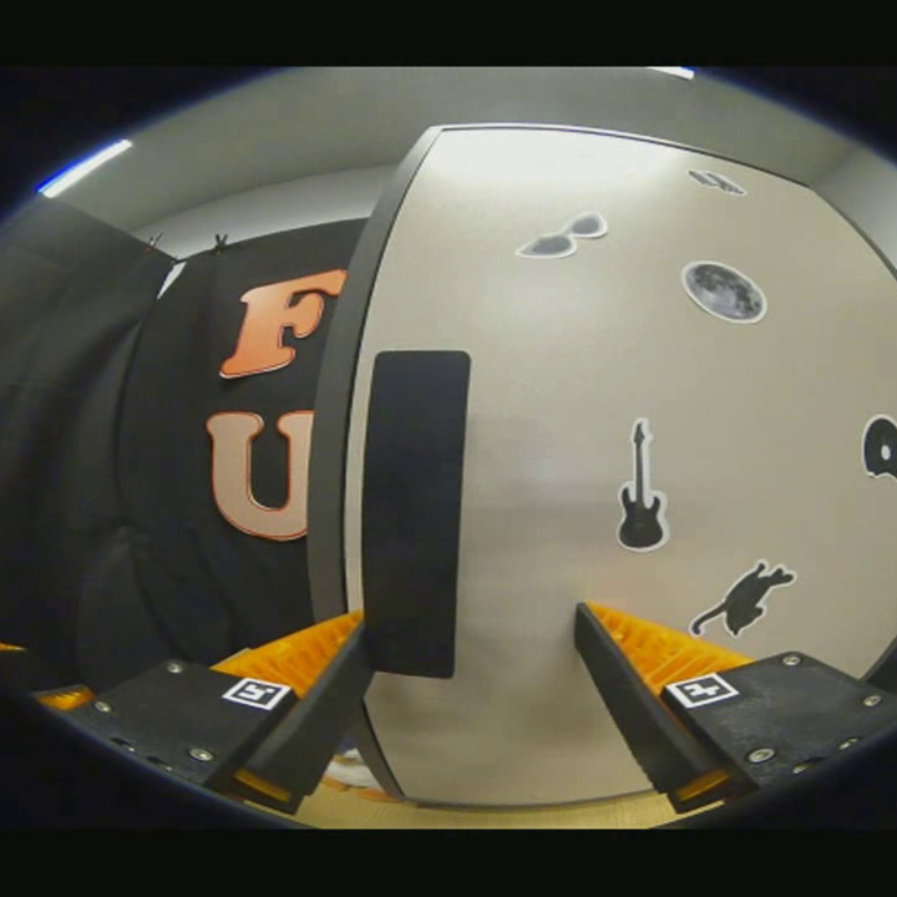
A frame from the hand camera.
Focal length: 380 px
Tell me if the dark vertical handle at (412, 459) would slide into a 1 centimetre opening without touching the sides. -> No
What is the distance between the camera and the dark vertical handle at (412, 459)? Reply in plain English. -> From the lens, the dark vertical handle at (412, 459) is about 12.2 centimetres away.
